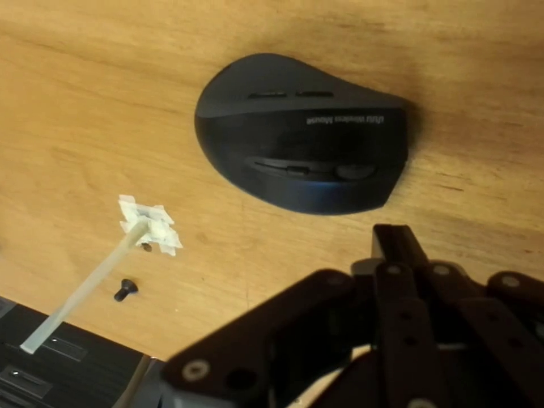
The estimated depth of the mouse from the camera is 16.4 centimetres.
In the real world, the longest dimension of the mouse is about 9.6 centimetres.
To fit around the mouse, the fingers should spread 6.1 centimetres.
